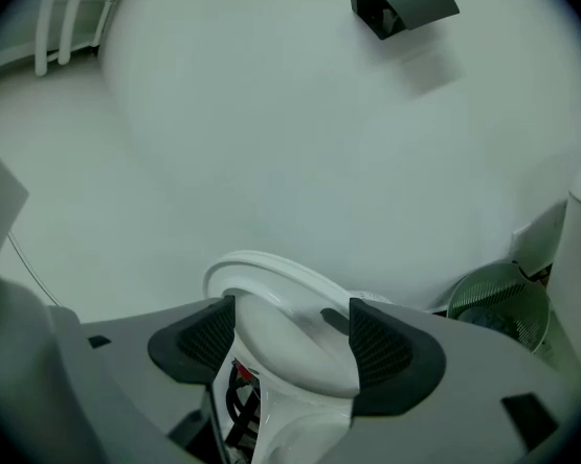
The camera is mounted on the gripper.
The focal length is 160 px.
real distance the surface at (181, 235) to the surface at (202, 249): 0.11 m
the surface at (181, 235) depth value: 0.60 m
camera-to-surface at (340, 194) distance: 0.41 m
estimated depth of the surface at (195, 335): 0.05 m
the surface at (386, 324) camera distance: 0.06 m
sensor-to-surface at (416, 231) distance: 0.37 m
